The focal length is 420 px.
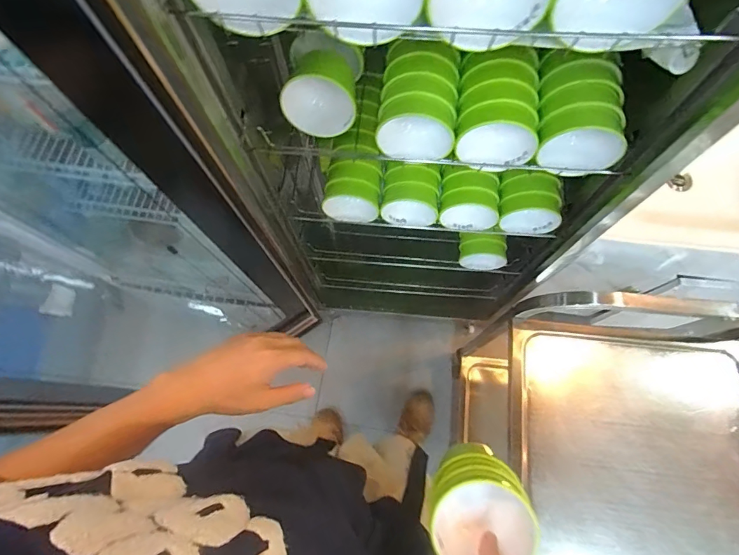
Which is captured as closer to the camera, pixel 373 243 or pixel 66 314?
pixel 373 243

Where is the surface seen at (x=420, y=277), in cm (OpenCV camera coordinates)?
(15.5, -0.1, 129.4)

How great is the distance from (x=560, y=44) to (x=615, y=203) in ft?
0.95

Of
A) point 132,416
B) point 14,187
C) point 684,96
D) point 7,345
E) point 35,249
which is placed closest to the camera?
point 132,416

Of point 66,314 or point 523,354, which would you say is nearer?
point 523,354

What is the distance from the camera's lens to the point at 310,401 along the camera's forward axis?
1.52 meters

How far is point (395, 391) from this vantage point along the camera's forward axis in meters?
1.51

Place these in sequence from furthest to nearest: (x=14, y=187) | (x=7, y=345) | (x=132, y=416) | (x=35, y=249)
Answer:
(x=7, y=345) → (x=35, y=249) → (x=14, y=187) → (x=132, y=416)

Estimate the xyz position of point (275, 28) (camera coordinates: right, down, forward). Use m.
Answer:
(-0.094, -0.249, 0.422)

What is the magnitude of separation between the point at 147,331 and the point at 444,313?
1144mm

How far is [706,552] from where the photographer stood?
2.346 ft

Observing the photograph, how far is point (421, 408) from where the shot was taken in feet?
4.82

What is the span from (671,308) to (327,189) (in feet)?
2.04

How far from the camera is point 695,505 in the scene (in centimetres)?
73.9

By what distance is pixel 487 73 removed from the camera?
591 millimetres

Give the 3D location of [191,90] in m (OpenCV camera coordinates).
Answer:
(-0.227, -0.240, 0.540)

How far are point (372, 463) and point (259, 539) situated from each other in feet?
1.51

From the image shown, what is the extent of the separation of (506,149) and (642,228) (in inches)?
18.99

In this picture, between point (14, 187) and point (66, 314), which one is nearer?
point (14, 187)

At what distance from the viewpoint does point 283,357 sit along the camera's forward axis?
0.48 m

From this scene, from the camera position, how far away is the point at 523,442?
2.551 ft

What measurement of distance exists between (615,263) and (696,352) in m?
0.30

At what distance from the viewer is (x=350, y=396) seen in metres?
1.52
